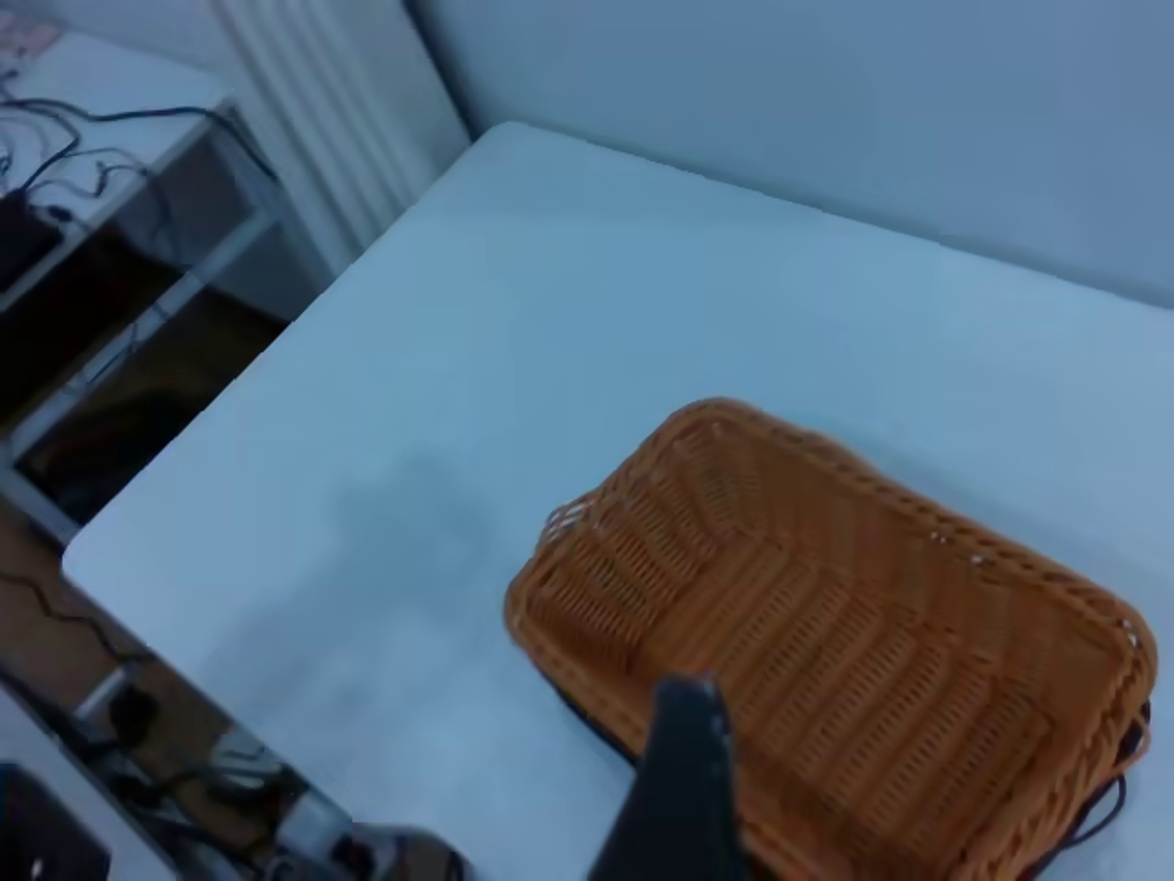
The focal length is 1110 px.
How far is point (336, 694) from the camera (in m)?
0.783
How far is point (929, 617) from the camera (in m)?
0.631
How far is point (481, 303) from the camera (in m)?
0.982
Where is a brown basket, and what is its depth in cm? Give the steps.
Pixel: (863, 643)
Endpoints: (549, 520), (1082, 811)
Size in the image = √((1082 − 549)² + (811 − 520)²) = 607 px
Actual size ≈ 33.7 cm
Depth = focal length × actual size / size in the image = 1110 × 33.7 / 607 = 61.6 cm
